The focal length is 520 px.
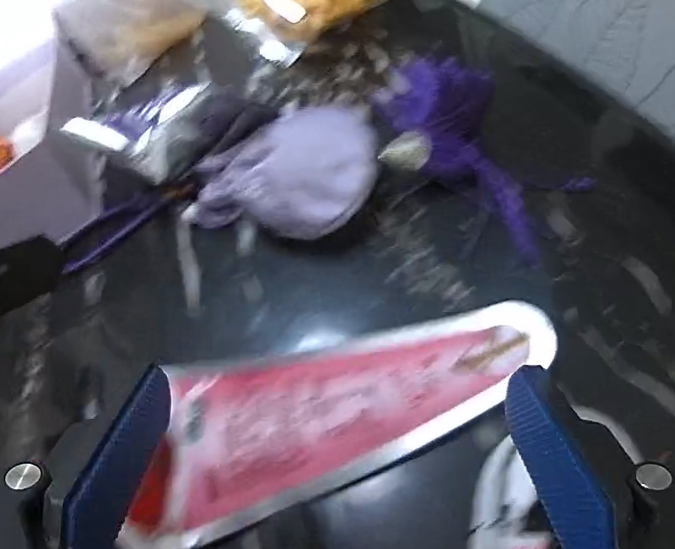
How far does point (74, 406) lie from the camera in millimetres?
200

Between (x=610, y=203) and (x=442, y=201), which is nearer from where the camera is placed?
(x=610, y=203)

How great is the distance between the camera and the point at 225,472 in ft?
0.52

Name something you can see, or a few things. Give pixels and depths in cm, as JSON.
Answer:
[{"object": "purple tassel", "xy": [450, 122], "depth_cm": 21.6}]

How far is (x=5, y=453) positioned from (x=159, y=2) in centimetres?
33.6

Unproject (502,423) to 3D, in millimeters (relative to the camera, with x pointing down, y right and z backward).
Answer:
(46, 50, -148)

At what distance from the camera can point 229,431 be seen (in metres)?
0.17

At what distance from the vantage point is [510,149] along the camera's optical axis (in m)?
0.21

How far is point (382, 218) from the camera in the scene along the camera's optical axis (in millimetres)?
212

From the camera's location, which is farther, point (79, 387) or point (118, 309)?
point (118, 309)

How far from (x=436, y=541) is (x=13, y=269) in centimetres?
14.5

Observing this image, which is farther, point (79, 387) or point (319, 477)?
point (79, 387)

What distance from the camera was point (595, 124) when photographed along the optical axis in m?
0.21

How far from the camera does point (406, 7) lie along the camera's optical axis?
31.9 centimetres

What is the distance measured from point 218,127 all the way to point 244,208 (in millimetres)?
38

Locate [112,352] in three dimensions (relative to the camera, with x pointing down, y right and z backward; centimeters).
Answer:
(3.6, -9.8, -21.2)

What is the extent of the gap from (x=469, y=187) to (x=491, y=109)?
0.05m

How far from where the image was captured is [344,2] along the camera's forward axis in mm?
282
